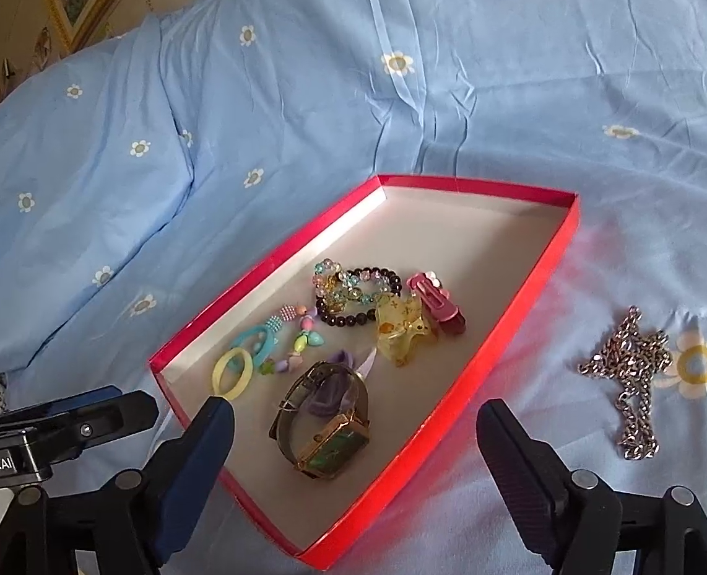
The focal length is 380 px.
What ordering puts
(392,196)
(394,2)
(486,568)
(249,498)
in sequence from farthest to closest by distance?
1. (394,2)
2. (392,196)
3. (249,498)
4. (486,568)

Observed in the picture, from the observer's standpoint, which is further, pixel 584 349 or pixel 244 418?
pixel 244 418

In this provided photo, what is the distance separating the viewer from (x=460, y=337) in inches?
8.47

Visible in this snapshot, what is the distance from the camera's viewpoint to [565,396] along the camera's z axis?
15.6cm

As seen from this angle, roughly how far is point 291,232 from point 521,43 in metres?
0.412

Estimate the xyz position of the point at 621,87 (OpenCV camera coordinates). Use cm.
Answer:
(33.2, -25.2, 33.8)

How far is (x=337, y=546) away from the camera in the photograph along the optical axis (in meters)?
0.129

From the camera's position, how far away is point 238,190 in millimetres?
659

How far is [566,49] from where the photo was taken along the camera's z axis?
38.1 cm

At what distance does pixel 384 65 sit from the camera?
497 mm

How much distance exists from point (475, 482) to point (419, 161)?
0.413 m

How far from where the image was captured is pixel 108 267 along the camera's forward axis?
0.634 metres

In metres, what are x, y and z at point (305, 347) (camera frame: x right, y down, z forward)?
(-0.033, 0.041, 0.257)

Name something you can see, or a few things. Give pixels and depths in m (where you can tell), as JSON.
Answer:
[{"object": "bed", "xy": [468, 61], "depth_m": 0.456}, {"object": "silver chain", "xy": [633, 377]}, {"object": "purple hair tie", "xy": [335, 393]}]

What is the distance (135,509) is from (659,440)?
7.38 inches

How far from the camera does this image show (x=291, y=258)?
1.106ft

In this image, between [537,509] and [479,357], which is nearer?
[537,509]

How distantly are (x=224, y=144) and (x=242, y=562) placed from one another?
2.512 ft
